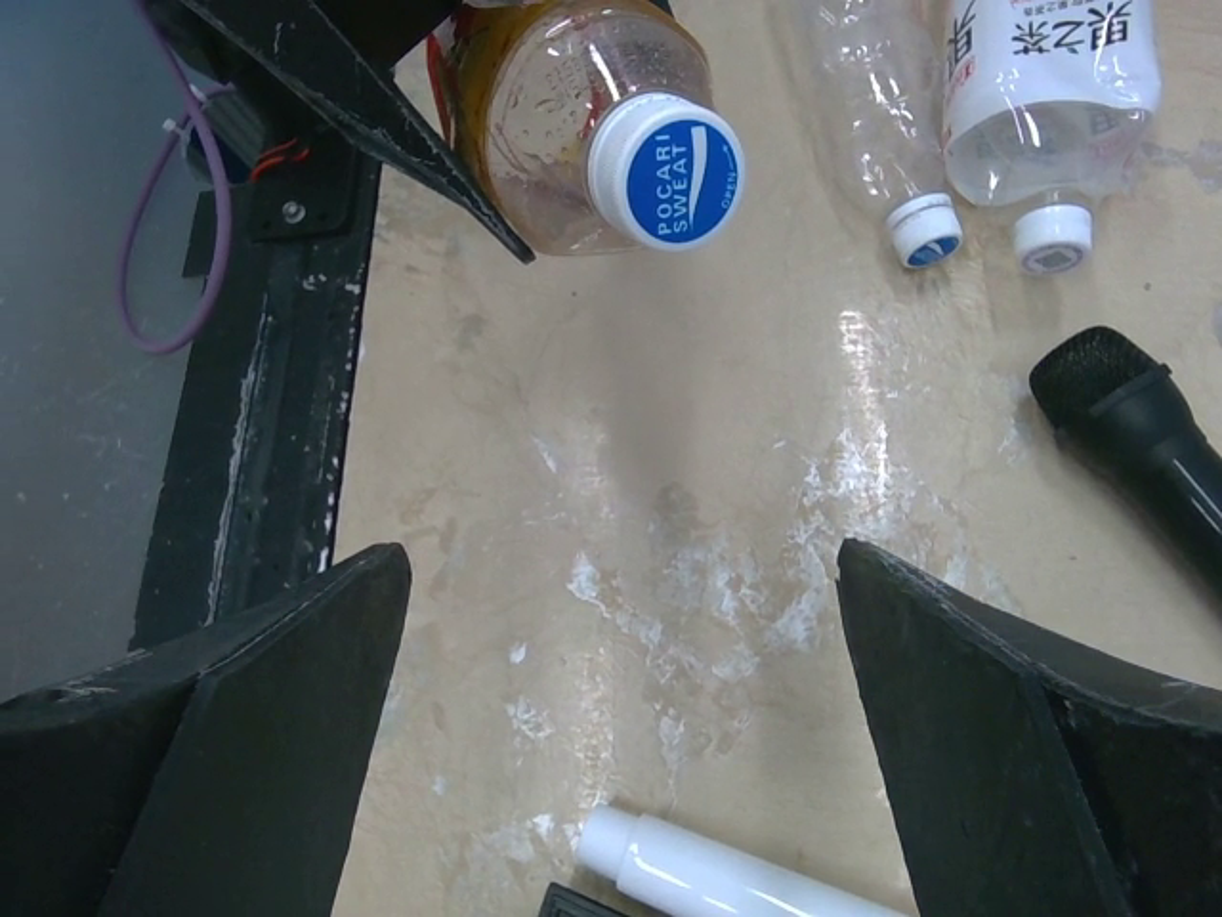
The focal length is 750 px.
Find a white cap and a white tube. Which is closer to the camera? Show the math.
White cap: at (669, 161), depth: about 14.9 cm
White tube: at (669, 868), depth: about 29.4 cm
Compare the depths: 14.9 < 29.4
Closer: white cap
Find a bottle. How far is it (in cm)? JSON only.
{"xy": [1054, 85], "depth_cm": 31.2}
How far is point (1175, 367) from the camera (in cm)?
33.7
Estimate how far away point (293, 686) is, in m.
0.100
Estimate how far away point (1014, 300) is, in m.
0.362
